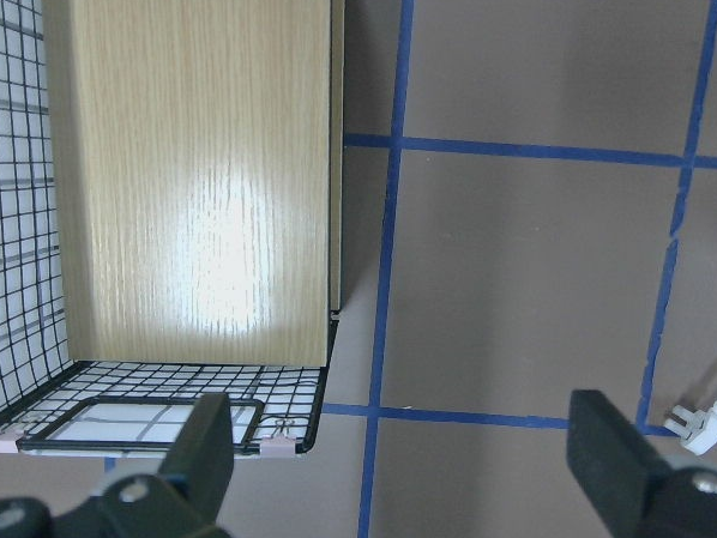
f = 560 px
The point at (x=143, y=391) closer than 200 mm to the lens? No
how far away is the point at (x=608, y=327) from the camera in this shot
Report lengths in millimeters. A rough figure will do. 487 mm
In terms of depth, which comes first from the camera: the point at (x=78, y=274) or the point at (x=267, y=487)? The point at (x=78, y=274)
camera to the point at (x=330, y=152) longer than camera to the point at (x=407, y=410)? No
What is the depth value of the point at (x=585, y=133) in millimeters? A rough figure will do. 456 mm
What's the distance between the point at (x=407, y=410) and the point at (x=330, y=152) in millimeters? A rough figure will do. 242 mm
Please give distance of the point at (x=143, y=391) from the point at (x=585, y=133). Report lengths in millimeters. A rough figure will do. 397 mm
